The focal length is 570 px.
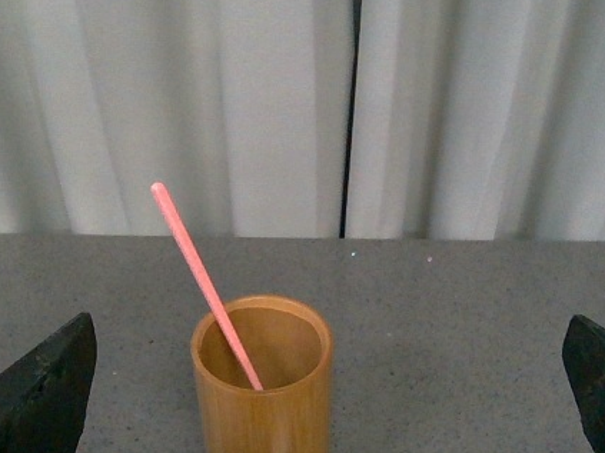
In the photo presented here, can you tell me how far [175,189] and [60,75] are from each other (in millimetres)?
171

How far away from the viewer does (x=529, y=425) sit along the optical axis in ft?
1.424

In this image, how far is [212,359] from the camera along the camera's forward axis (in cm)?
33.6

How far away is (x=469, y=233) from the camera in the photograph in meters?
0.647

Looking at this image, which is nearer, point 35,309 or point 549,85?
point 35,309

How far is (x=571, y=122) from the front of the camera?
603mm

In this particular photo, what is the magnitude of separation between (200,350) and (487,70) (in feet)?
1.279

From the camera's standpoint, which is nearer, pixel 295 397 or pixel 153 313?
pixel 295 397

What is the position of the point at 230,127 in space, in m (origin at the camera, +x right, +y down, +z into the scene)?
(-0.074, -0.102, 0.579)

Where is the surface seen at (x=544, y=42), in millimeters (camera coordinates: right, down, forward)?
(228, -175, 540)

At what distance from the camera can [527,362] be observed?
488 millimetres

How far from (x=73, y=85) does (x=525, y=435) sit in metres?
0.498

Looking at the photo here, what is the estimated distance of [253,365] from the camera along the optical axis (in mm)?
372

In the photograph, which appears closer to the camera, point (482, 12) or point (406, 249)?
point (482, 12)

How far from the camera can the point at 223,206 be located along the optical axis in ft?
2.186

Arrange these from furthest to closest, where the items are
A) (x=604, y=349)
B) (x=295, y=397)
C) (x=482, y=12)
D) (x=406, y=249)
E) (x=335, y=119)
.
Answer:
(x=406, y=249), (x=335, y=119), (x=482, y=12), (x=295, y=397), (x=604, y=349)

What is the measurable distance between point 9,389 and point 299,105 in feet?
1.637

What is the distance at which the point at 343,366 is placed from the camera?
479 millimetres

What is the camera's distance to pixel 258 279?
0.576 metres

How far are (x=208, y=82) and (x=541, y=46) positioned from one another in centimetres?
32.8

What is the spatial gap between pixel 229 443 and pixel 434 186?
414 millimetres

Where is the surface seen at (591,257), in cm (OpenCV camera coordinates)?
(30.6, 3.3, 62.0)

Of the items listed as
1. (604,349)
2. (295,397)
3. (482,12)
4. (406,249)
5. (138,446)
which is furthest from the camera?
(406,249)
